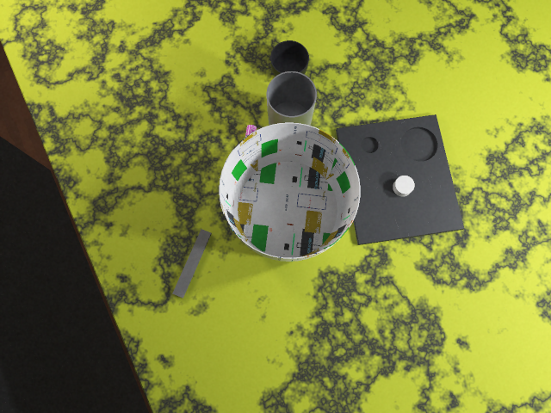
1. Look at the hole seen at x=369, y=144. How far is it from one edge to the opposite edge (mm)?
26 millimeters.
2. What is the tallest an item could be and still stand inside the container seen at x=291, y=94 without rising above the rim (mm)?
86 millimeters.
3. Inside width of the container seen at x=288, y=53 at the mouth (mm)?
55 millimeters.
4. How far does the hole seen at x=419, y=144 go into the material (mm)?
6 millimeters.
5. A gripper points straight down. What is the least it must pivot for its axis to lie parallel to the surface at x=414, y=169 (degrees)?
90 deg.
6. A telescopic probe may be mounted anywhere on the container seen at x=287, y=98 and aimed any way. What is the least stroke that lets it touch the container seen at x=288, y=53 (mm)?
25 millimeters.
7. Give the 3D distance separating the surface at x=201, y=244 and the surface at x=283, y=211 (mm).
128 millimeters.
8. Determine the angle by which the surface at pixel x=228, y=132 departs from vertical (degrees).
90 deg.
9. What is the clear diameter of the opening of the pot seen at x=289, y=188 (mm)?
173 millimeters.
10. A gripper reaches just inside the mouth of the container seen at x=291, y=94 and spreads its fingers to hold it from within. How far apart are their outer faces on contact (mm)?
64 millimeters.
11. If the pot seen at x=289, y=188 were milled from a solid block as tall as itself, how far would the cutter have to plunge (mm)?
109 millimeters.
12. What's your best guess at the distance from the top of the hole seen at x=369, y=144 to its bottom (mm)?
6 millimeters.
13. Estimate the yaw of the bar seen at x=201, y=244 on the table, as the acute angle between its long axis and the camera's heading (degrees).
21 deg.
